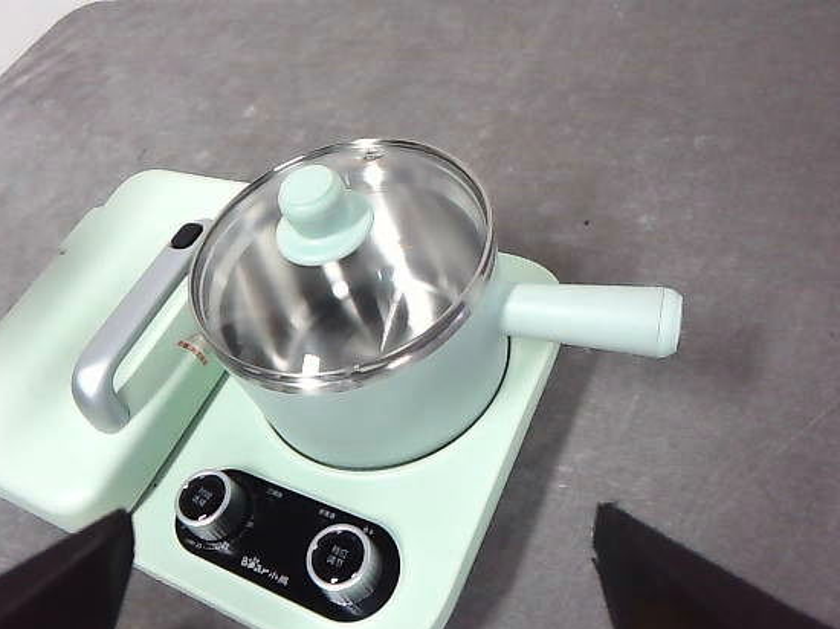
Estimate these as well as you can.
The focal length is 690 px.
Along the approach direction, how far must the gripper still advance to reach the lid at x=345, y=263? 21.7 centimeters
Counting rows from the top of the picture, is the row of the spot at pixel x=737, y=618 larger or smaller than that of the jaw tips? larger
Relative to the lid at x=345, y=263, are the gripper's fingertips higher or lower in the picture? lower
